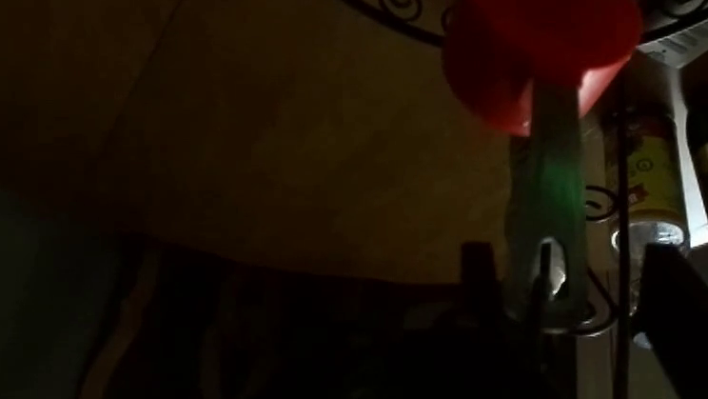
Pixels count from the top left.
How far into the scene is the measuring cup at pixel (x=553, y=13), counting from the camera? (in m) No need to be exact. Just the number.

0.19

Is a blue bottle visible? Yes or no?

No

